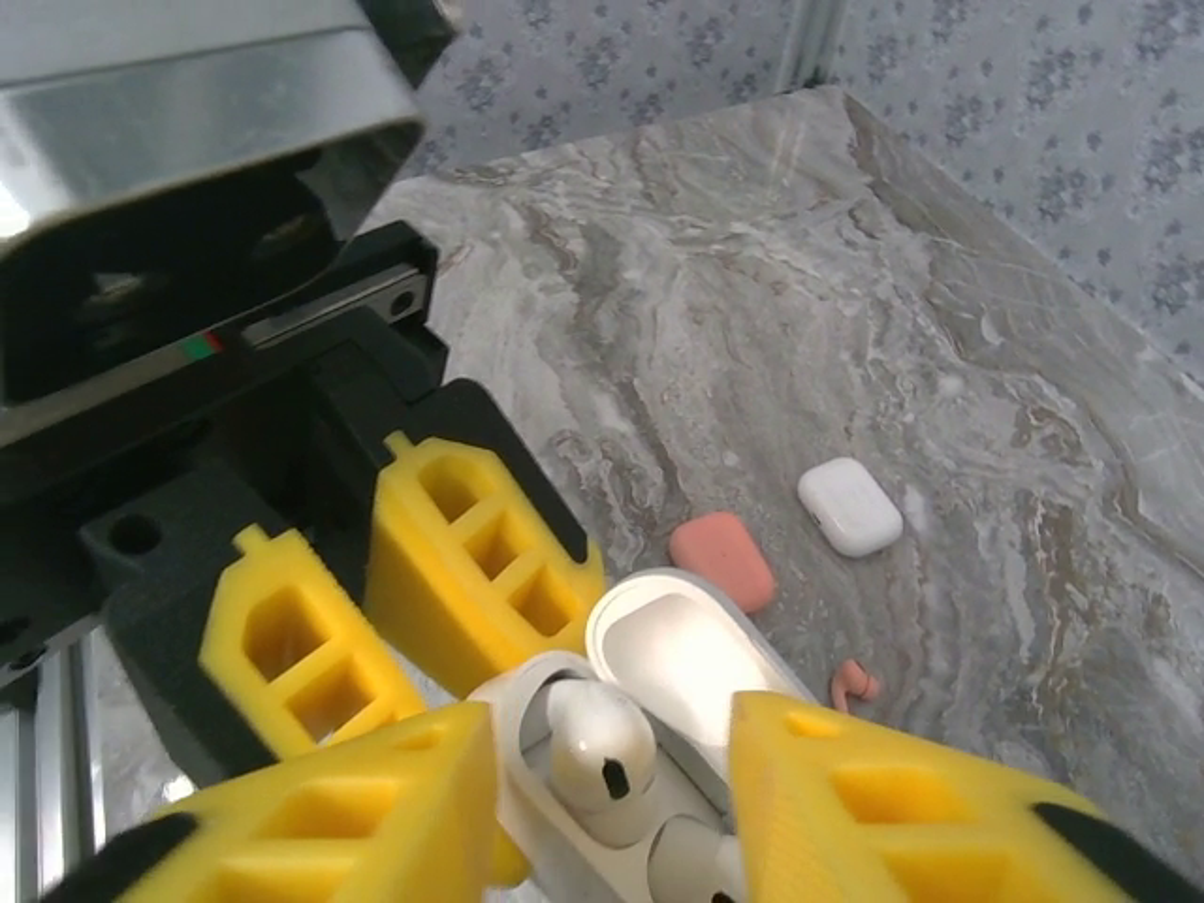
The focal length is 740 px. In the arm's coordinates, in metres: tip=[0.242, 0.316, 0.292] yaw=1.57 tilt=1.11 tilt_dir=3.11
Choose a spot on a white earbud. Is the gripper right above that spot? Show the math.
White earbud: pixel (604, 742)
Spot straight below the gripper: (611, 734)
Offset right in the picture ≈ -0.001 m
Offset up in the picture ≈ -0.001 m
Picture right, in the arm's axes = (cos(yaw), sin(yaw)) = (cos(1.57), sin(1.57)) = (0.001, 1.000)
Picture up, in the arm's axes = (-sin(yaw), cos(yaw)) = (-1.000, 0.001)
Move = offset right × picture right + offset up × picture up = -0.001 × (0.001, 1.000) + (-0.001) × (-1.000, 0.001) = (0.001, -0.001) m
Goal = tip + move = (0.242, 0.316) + (0.001, -0.001) = (0.243, 0.315) m
Length of the move = √(0.001² + (-0.001)²) = 0.001 m
Lined up (within 0.02 m)? 0.001 < 0.02, so yes
